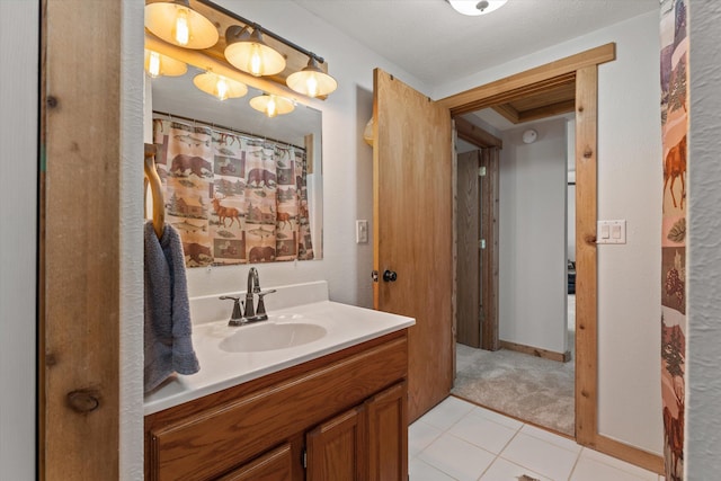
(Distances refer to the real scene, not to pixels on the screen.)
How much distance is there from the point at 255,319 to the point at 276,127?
88cm

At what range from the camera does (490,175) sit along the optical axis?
3.17 meters

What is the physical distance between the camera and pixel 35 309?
1.45 ft

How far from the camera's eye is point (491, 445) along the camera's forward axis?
1.77m

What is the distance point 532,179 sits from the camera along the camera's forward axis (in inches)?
120

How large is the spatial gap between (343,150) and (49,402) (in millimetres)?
1549

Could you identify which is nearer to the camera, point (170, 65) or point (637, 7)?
point (170, 65)

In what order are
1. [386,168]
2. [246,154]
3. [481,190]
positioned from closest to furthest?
[246,154]
[386,168]
[481,190]

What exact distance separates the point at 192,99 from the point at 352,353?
3.72 feet

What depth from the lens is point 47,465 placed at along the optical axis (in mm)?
434

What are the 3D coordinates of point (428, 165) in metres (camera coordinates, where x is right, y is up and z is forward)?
(0.44, 0.49, 2.05)

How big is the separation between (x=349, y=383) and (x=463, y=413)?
141cm

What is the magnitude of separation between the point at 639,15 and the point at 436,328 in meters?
2.01

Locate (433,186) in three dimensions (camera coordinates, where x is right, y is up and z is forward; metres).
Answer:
(0.48, 0.36, 2.10)

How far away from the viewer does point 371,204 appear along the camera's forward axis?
6.34ft

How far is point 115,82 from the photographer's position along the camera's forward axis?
0.50m

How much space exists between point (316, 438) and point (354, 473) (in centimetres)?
27

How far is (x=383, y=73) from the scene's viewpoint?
1.72m

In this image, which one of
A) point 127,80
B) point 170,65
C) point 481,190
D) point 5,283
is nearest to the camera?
point 5,283

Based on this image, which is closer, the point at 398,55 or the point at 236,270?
the point at 236,270

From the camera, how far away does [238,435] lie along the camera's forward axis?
2.56ft

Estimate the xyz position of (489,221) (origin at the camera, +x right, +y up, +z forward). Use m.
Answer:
(1.28, 0.19, 3.18)

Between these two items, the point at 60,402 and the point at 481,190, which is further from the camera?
the point at 481,190
